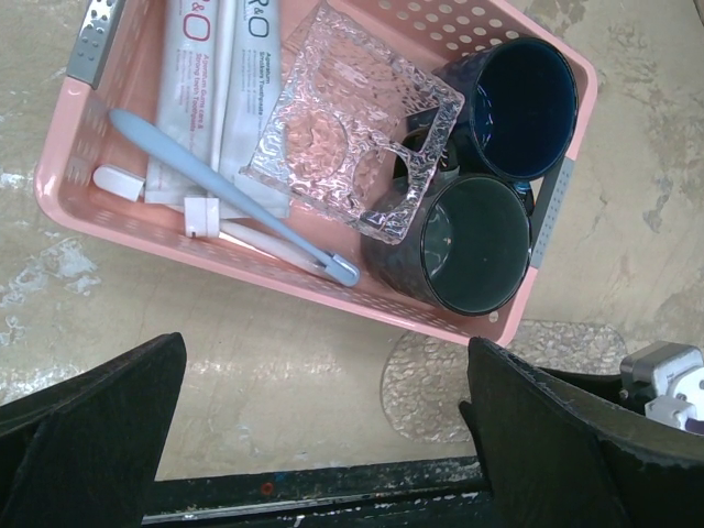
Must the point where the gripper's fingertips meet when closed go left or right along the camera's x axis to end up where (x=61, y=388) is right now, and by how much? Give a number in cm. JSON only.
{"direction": "left", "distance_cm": 5.2}

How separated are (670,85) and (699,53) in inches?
2.02

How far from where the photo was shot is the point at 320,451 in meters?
0.379

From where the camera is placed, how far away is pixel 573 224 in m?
0.450

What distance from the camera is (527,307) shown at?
1.450ft

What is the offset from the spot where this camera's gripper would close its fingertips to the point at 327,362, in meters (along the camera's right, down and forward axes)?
(-0.011, 0.052, 0.222)

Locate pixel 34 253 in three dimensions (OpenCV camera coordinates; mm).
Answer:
(-192, -6, 283)

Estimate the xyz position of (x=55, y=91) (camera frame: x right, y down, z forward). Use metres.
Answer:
(-0.175, -0.102, 0.276)

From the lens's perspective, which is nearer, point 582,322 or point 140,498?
point 140,498

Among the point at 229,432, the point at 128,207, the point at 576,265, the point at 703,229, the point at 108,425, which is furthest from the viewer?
the point at 703,229

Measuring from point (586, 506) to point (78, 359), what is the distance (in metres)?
0.312

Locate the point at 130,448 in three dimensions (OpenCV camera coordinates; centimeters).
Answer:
(-5.2, 4.3, 10.9)

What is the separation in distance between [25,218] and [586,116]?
37.0 centimetres

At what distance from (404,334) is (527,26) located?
0.239 metres

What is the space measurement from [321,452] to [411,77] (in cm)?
28.6

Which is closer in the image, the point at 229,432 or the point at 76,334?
the point at 76,334

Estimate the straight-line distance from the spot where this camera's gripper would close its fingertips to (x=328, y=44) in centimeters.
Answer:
17.9

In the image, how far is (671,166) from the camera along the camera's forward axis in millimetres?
492

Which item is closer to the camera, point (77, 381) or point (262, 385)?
point (77, 381)

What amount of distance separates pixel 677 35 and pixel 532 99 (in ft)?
0.861

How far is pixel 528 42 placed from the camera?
0.293 m

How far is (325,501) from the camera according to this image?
0.387 metres

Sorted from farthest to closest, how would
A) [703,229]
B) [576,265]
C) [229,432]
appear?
[703,229]
[576,265]
[229,432]

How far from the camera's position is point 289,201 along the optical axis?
32.9cm

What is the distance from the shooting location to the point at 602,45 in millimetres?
433

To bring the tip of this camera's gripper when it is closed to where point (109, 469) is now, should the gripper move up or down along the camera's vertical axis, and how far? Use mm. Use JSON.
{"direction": "down", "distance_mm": 19}

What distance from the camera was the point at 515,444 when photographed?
106 millimetres
